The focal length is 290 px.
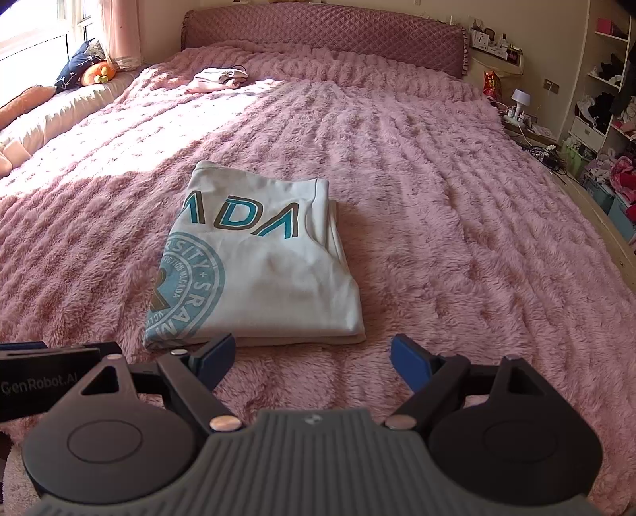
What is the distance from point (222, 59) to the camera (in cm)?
140.0

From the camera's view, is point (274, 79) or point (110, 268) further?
point (274, 79)

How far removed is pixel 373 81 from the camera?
136.6 cm

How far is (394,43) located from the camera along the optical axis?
58.74 inches

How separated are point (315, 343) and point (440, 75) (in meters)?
1.824

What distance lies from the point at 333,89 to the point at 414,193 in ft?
3.224

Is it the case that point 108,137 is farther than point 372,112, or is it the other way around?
point 372,112

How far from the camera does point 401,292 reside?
363 mm

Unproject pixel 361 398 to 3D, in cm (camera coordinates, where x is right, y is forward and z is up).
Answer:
(4.7, 26.8, -12.8)

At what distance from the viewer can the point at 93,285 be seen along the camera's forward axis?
0.337 metres

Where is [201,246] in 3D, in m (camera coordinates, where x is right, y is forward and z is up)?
(-0.145, 0.367, 0.027)

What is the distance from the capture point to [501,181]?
63.9cm

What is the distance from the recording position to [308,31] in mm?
1528

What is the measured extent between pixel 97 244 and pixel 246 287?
299 millimetres

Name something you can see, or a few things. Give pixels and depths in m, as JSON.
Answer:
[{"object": "quilted headboard", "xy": [326, 35], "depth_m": 1.531}]

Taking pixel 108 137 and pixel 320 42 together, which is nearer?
pixel 108 137

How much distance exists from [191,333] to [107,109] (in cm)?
139.0

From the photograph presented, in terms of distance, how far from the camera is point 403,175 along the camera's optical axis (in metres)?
0.585
